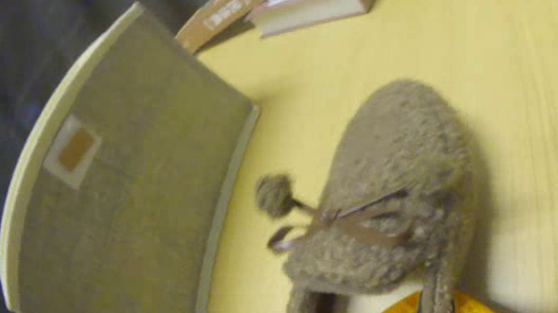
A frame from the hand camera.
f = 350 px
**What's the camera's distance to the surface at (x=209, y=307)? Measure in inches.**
10.9 inches

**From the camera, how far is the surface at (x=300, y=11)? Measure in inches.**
15.3 inches

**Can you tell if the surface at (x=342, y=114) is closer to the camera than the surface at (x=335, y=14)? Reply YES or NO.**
YES

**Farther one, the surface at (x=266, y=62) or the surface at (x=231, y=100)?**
the surface at (x=266, y=62)

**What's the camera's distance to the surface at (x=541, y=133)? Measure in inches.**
6.7 inches

